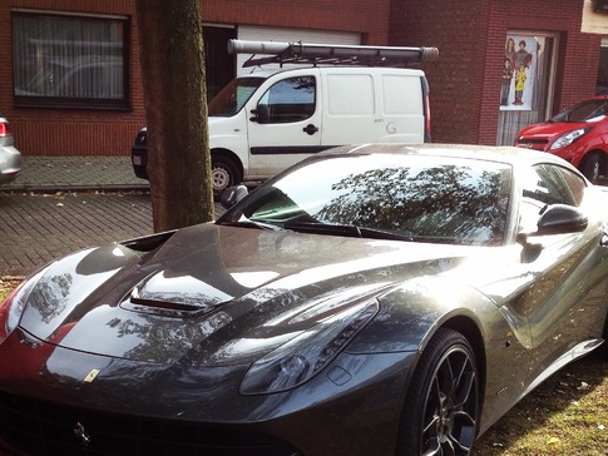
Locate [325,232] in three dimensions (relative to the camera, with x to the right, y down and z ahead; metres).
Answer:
(0.11, 0.02, 4.15)

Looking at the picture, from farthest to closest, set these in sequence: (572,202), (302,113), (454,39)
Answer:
(454,39) → (302,113) → (572,202)

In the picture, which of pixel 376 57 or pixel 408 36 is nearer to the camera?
pixel 376 57

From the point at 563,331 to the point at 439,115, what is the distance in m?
17.1

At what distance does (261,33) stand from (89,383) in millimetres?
16857

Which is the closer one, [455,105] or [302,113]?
[302,113]

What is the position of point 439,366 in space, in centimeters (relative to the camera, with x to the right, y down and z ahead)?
(52, 54, 319)

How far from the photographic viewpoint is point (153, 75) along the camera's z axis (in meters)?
5.46

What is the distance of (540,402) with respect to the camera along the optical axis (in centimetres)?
459

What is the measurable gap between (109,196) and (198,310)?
33.2 ft

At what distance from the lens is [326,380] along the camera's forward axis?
2.82 metres

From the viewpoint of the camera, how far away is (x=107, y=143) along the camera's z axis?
1743 centimetres

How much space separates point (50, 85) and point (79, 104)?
2.26ft

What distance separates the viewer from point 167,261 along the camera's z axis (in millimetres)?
3837

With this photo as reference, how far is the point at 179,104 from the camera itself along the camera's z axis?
17.9 feet

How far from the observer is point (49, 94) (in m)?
17.1

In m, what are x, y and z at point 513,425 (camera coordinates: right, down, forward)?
(1.08, 1.02, 4.26)

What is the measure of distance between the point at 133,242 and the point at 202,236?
409 millimetres

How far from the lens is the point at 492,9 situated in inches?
759

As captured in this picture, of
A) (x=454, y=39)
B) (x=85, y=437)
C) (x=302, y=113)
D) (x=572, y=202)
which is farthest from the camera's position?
(x=454, y=39)

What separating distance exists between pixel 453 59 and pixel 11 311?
18106 mm

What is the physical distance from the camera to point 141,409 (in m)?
2.75

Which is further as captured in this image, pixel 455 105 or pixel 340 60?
pixel 455 105
